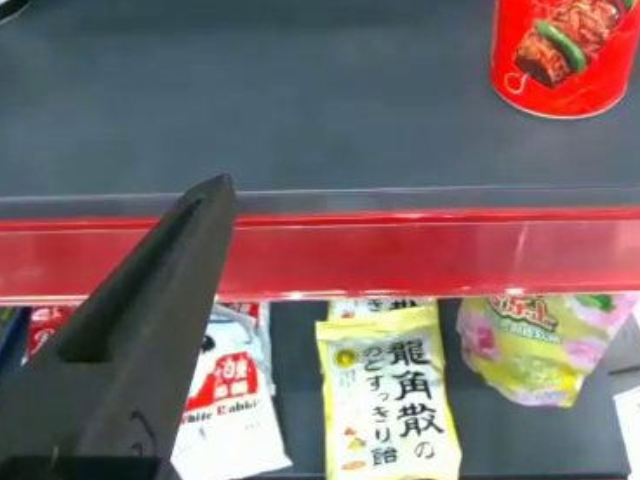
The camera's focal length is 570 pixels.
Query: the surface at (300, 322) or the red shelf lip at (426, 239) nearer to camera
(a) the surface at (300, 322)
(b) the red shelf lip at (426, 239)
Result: b
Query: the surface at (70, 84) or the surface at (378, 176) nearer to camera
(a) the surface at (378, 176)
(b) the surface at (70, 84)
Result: a
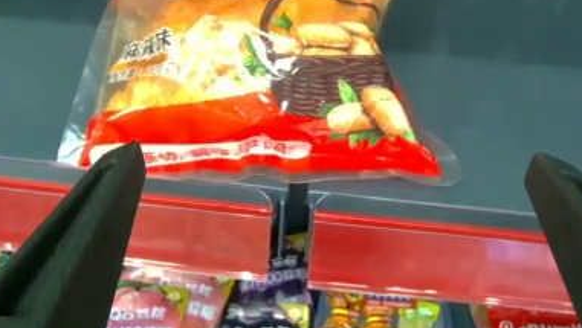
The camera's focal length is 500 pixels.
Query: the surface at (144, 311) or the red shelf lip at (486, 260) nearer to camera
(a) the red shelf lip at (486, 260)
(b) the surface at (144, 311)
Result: a
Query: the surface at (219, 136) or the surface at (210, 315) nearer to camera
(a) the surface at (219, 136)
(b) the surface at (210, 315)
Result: a
